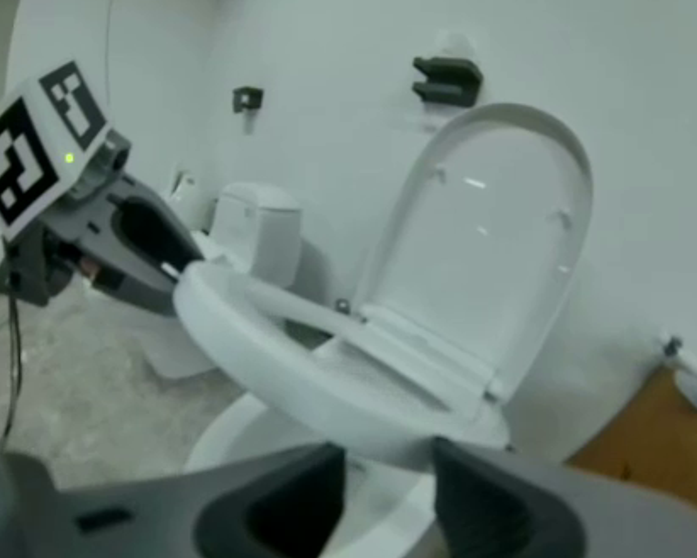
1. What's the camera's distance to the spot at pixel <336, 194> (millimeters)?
around 975 millimeters
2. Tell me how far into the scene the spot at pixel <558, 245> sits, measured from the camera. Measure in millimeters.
around 359 millimeters
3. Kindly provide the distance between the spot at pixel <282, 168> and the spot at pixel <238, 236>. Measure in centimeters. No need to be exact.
around 46 centimeters
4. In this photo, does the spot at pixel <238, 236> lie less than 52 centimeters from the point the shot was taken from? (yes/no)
no
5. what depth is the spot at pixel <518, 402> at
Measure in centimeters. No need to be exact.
around 61 centimeters
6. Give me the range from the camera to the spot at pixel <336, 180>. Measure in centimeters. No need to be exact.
around 96 centimeters
